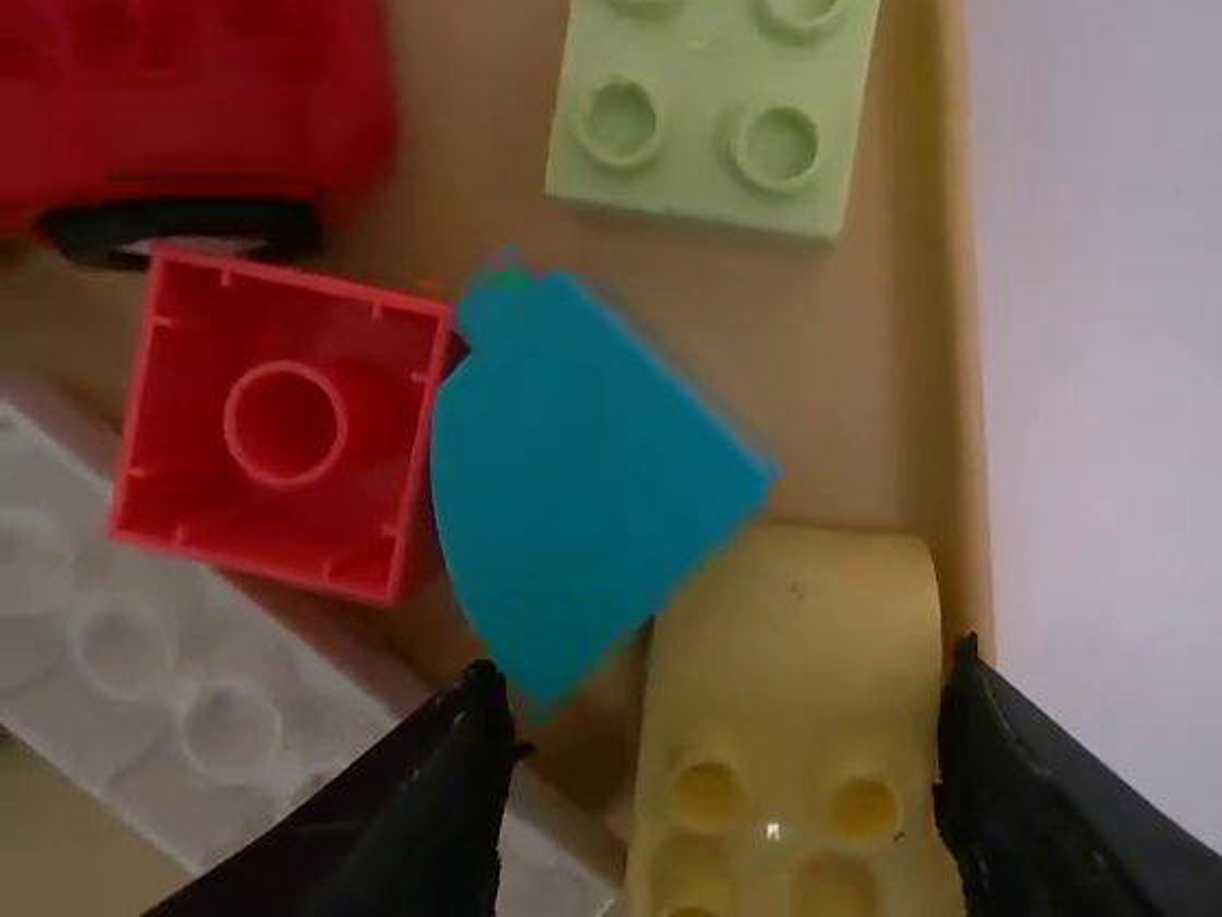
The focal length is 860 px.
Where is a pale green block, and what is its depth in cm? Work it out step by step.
Position in the image: (710, 55)
Opposite edges: (569, 45), (862, 90)
Size in pixels = √((862 − 569)² + (90 − 45)²) = 296 px
Actual size ≈ 3.1 cm
Distance from the camera = focal length × actual size ÷ size in pixels = 860 × 3.1 ÷ 296 = 9.0 cm
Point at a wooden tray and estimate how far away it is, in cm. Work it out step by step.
Position in the image: (836, 348)
Opposite edges: (332, 253), (972, 253)
Size in pixels = 972 − 332 = 640 px
Actual size ≈ 8.2 cm
Distance from the camera = focal length × actual size ÷ size in pixels = 860 × 8.2 ÷ 640 = 11.0 cm
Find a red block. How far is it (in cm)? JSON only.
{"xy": [278, 420], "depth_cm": 9.3}
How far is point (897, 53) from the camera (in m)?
0.106
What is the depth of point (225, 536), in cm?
9.2
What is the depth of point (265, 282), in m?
0.090
